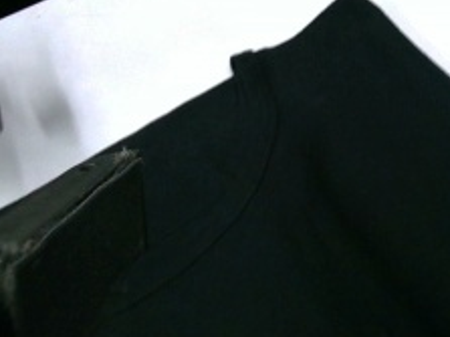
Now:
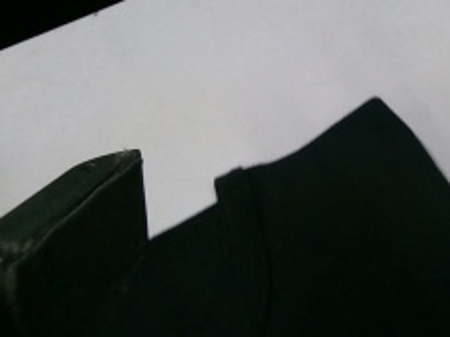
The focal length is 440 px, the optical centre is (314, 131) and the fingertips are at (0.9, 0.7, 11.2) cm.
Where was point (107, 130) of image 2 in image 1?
[142, 43]
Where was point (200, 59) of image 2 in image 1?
out of view
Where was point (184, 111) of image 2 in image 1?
[202, 26]
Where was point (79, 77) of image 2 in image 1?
[115, 10]
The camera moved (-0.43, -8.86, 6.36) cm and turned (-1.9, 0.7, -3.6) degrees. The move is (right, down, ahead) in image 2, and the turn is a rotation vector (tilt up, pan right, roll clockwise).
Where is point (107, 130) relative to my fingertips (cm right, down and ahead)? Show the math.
In image 1: (142, 43)
Lens distortion: small
Without the rotation = (142, 43) rotated by (1.9, -0.7, 3.6) degrees = (141, 16)
Shift in y = 16 - 130 = -114 px
Pixels from centre = 16 - 131 = -115 px
Depth = (focal length * move down - pixels from centre * move ahead) / shift = (440 * (-8.86) - (-115) * 6.36) / (-114) = (-3898.4 - (-731.4)) / (-114) = -3167 / (-114) = 27.8 cm
Right of the camera = (x - centre x) * depth / focal length = (107 - 314) * 27.8 / 440 = -13.1 cm
Down from the camera = (y - centre y) * depth / focal length = (130 - 131) * 27.8 / 440 = -0.1 cm
From the fingertips = (right, down, depth) - fingertips = (-13.1, -0.1, 27.8) - (0.9, 0.7, 11.2) = (-14.0, -0.8, 16.6) cm
Between the fingers? no
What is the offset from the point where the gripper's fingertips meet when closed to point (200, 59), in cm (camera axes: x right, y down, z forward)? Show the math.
In image 1: out of view, so can't triangulate
Estimated depth ≈ 30.1 cm
Right of the camera = (x - centre x) * depth / focal length = (200 - 314) * 30.1 / 440 = -7.8 cm
Down from the camera = (y - centre y) * depth / focal length = (59 - 131) * 30.1 / 440 = -4.9 cm
From the fingertips = (right, down, depth) - fingertips = (-7.8, -4.9, 30.1) - (0.9, 0.7, 11.2) = (-8.7, -5.6, 18.9) cm
Between the fingers? no
